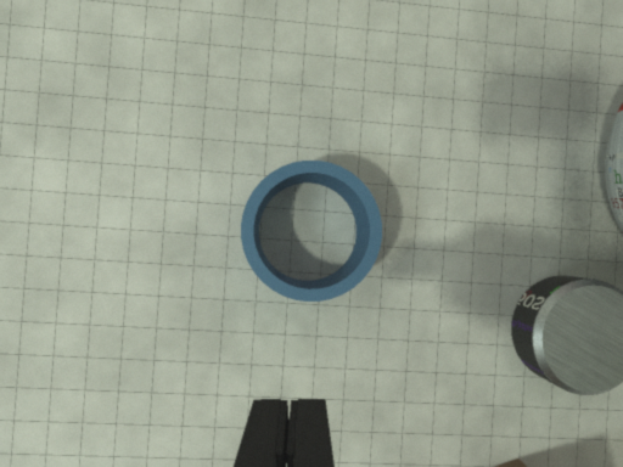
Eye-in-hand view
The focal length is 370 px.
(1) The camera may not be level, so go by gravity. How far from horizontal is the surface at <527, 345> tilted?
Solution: ~90°
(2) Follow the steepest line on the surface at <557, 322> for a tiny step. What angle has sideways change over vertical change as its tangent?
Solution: ~90°
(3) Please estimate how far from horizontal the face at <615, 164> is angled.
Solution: ~68°
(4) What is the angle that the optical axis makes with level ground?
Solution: ~86°
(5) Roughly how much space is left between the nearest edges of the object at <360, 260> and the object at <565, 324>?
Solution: ~129 millimeters
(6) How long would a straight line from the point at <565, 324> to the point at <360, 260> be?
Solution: ~158 millimeters
